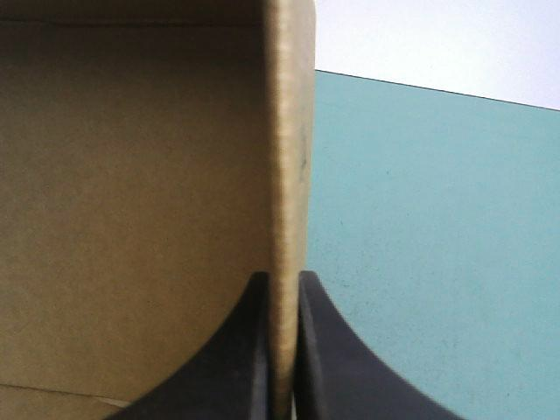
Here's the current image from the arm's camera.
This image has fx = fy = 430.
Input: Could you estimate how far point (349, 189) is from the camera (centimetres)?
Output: 50.0 cm
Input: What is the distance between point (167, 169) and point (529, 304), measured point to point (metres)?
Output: 0.418 m
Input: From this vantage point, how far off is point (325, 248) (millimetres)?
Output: 466 mm
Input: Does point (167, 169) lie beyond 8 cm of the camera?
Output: yes
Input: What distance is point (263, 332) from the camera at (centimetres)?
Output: 8.7 cm
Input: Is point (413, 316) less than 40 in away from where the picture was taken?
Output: yes
